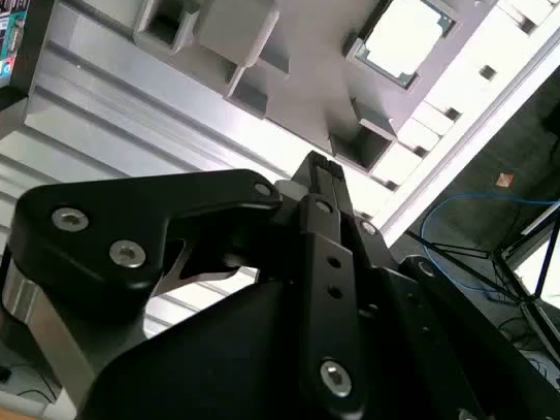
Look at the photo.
The z-distance from the camera to the spot at pixel column 371, row 312 is 0.096 meters.
The distance from the camera to the spot at pixel column 518, row 244 comes out to 1.283 meters.
The spot at pixel column 414, row 327 and the spot at pixel column 446, row 114 differ in depth, and the closer of them is the spot at pixel column 414, row 327.
In this image, the depth of the spot at pixel column 212, row 162 is roughly 0.361 meters.
